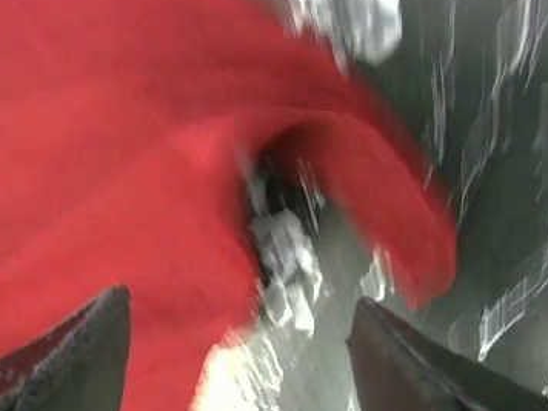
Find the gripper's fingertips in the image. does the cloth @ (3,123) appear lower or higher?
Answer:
higher
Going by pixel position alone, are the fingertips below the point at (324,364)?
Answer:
no
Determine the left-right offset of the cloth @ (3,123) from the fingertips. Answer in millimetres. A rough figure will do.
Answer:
129 mm to the left
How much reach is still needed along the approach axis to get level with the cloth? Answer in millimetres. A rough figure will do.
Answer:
180 mm
